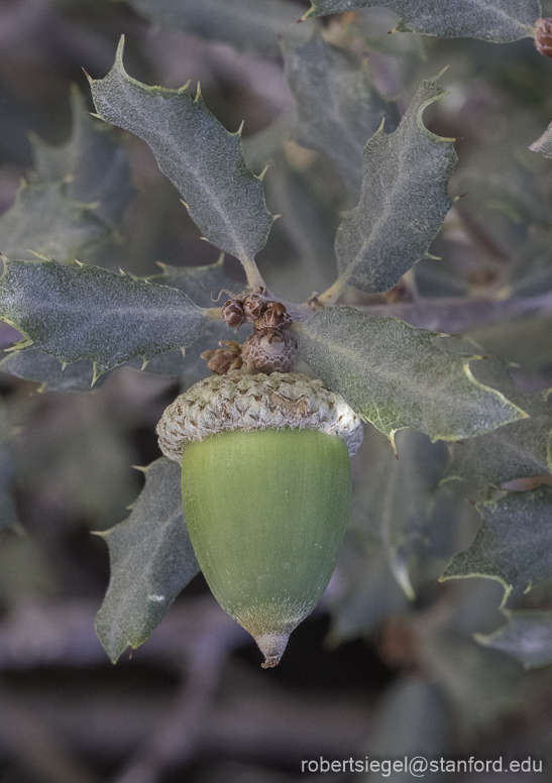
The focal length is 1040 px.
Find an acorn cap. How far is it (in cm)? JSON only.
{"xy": [256, 409], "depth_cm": 8.1}
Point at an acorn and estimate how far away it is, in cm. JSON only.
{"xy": [264, 492], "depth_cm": 8.0}
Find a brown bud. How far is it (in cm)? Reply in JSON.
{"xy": [269, 351], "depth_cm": 8.6}
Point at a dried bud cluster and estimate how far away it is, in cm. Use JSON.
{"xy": [261, 340], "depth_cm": 8.6}
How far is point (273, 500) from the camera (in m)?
0.080
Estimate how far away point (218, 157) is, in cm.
8.5
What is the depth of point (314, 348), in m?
0.084
